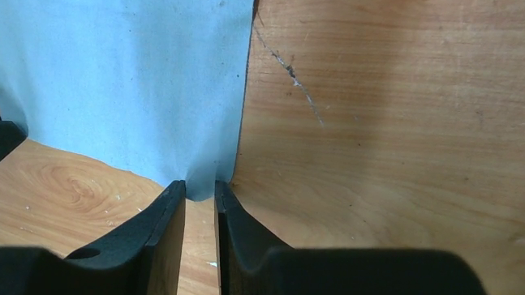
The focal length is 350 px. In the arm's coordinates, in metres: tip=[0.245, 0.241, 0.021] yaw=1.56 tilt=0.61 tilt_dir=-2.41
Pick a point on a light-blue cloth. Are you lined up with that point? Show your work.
Light-blue cloth: at (114, 27)
Spot straight below the gripper: (205, 184)
Gap right in the picture ≈ -0.038 m
Gap up in the picture ≈ 0.065 m
Picture right, in the arm's axes = (cos(yaw), sin(yaw)) = (cos(1.56), sin(1.56)) = (0.011, 1.000)
Picture up, in the arm's axes = (-sin(yaw), cos(yaw)) = (-1.000, 0.011)
Move = gap right × picture right + gap up × picture up = -0.038 × (0.011, 1.000) + 0.065 × (-1.000, 0.011) = (-0.065, -0.037) m
Goal = tip + move = (0.245, 0.241) + (-0.065, -0.037) = (0.180, 0.204) m
Length of the move = √((-0.065)² + (-0.037)²) = 0.075 m
Lined up (within 0.02 m)? 0.075 ≥ 0.02, so no
